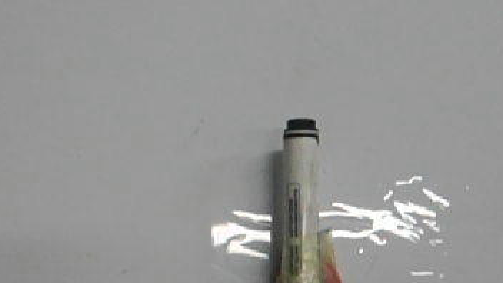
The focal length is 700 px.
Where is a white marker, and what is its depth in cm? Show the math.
Location: (300, 265)
Edge pixels: (283, 279), (319, 279)
Apparent size = 319 - 283 = 36 px
True size ≈ 1.5 cm
Depth = focal length · true size / apparent size = 700 · 1.5 / 36 = 29.2 cm
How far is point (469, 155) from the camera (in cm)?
32.5
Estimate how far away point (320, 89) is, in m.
0.323
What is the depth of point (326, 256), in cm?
30.7
